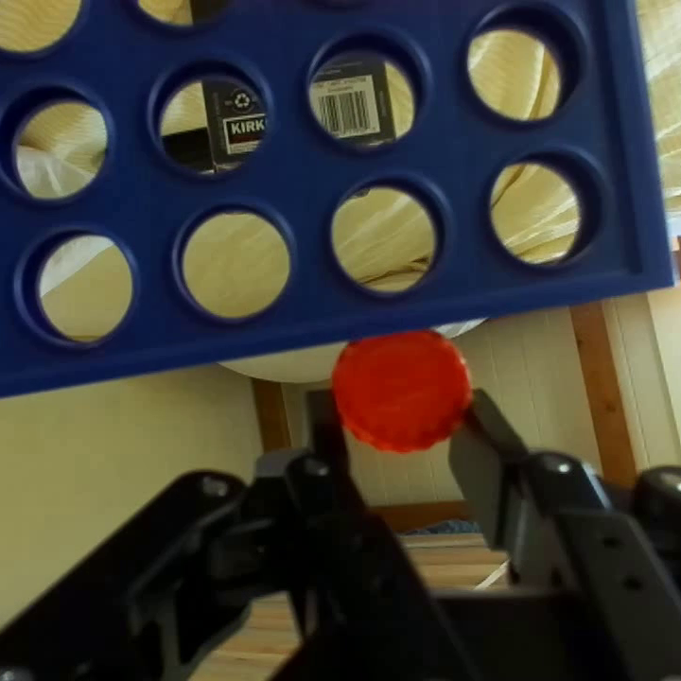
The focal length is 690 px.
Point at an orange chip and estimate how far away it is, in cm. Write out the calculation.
Position in the image: (399, 379)
Edges: (336, 404), (470, 382)
Size in the image = √((470 − 336)² + (404 − 382)²) = 136 px
Actual size ≈ 3.0 cm
Distance from the camera = focal length × actual size ÷ size in the image = 690 × 3.0 ÷ 136 = 15.2 cm
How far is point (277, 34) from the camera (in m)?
0.152
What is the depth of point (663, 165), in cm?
88.4
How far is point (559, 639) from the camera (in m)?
0.087
